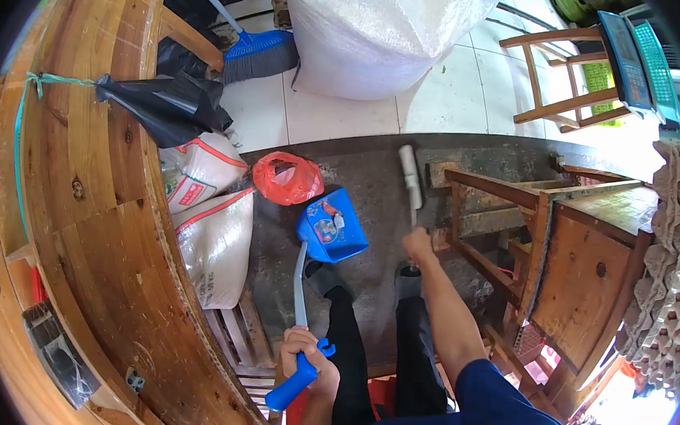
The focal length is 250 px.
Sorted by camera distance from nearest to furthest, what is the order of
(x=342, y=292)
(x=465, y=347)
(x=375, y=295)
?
(x=465, y=347) < (x=342, y=292) < (x=375, y=295)

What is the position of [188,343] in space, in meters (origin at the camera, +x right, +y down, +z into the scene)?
(-0.292, 0.248, 0.352)

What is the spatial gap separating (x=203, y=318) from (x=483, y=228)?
921 mm

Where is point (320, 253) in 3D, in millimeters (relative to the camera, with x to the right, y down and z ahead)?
(-69, 149, 874)

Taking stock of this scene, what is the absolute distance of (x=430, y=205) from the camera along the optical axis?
944 millimetres

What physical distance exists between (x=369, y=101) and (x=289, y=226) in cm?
55.8

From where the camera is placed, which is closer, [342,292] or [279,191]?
[279,191]

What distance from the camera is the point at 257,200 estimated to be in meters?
0.927

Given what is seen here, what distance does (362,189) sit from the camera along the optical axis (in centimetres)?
93.5

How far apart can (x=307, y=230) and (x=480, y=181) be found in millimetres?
600

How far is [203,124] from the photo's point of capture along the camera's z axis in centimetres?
44.4

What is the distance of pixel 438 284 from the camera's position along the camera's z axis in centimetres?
42.0

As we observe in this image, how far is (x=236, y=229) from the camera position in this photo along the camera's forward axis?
27.80 inches

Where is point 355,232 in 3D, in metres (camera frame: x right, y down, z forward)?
(0.060, 0.080, 0.959)

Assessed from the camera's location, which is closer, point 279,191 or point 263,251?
point 279,191

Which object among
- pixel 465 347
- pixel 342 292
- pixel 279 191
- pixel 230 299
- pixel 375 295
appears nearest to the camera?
pixel 465 347

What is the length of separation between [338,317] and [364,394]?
0.313 metres

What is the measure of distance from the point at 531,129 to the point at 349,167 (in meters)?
0.897

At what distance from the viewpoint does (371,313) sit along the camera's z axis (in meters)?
1.059

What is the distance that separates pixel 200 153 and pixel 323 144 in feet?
1.427

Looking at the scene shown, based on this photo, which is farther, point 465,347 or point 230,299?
point 230,299

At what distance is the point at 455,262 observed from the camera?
0.993 m

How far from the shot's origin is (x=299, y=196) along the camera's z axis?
709mm
